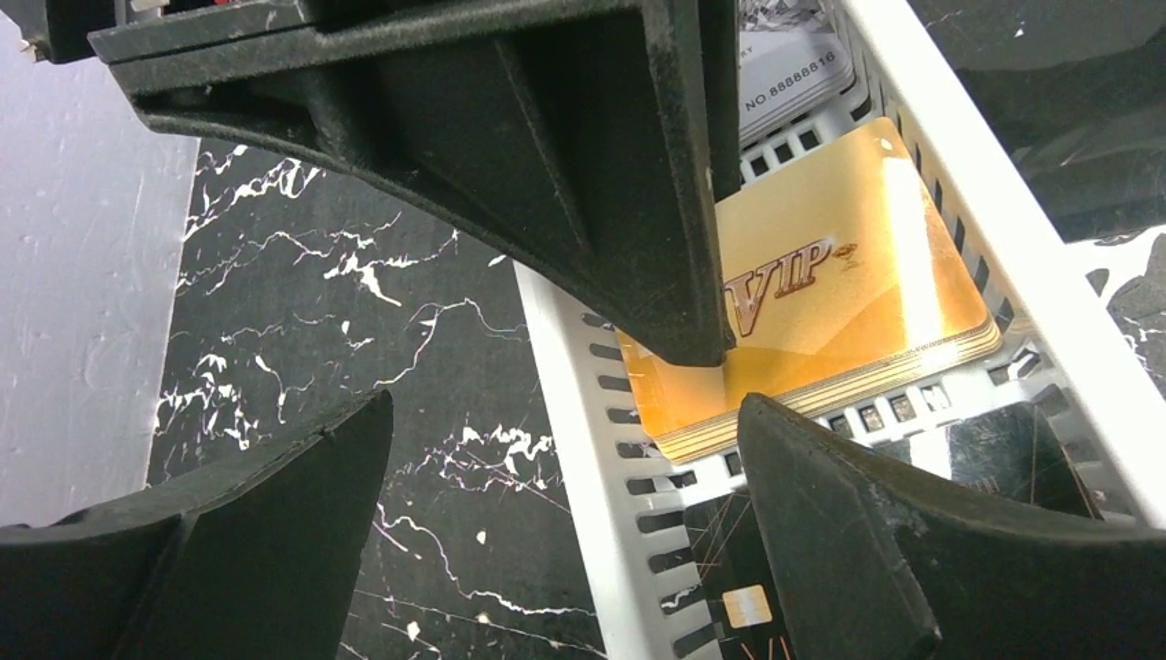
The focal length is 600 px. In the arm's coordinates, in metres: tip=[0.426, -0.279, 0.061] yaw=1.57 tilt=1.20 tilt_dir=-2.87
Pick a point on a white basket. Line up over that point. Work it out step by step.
White basket: pixel (1062, 365)
Going straight down, the gripper lands at: (562, 406)
Offset right in the picture ≈ 0.100 m
Offset up in the picture ≈ 0.000 m
Picture right, in the arm's axes = (cos(yaw), sin(yaw)) = (cos(1.57), sin(1.57)) = (0.001, 1.000)
Picture up, in the arm's axes = (-sin(yaw), cos(yaw)) = (-1.000, 0.001)
Move = offset right × picture right + offset up × picture up = 0.100 × (0.001, 1.000) + 0.000 × (-1.000, 0.001) = (0.000, 0.100) m
Target = tip + move = (0.426, -0.279) + (0.000, 0.100) = (0.426, -0.179) m
Length of the move = √(0.000² + 0.100²) = 0.100 m
Lined up already (within 0.02 m)? 0.100 ≥ 0.02, so no
